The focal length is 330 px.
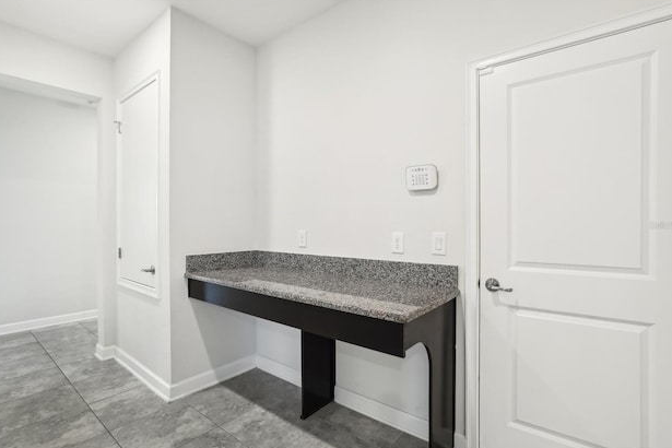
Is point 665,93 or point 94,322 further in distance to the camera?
point 94,322

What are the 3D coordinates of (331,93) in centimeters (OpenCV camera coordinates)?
(-3, -91, 232)

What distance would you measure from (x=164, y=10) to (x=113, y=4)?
1.05 ft

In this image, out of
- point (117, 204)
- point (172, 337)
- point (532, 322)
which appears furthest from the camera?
point (117, 204)

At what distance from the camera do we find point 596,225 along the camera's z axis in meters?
1.41

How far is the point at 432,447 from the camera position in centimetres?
156

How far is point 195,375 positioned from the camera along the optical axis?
2.44m

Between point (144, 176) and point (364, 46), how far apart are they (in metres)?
1.88

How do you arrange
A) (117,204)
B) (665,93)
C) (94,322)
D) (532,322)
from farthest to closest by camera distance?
1. (94,322)
2. (117,204)
3. (532,322)
4. (665,93)

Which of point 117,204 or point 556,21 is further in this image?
point 117,204

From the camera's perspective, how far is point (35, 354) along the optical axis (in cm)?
310

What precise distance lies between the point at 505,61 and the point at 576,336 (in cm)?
130

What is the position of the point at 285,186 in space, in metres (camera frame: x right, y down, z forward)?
(-0.39, -0.30, 2.63)

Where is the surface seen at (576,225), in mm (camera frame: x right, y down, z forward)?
(1051, 7, 1451)

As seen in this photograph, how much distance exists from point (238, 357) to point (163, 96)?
2069mm

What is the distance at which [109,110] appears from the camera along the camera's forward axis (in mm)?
3040

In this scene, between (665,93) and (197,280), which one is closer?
(665,93)

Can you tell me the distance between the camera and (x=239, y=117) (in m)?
2.76

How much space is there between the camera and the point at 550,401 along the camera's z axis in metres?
1.51

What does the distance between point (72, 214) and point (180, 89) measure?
2867mm

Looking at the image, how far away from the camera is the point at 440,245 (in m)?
1.80

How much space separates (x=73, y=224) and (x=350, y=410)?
403 cm

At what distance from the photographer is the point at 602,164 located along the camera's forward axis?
1.39 meters
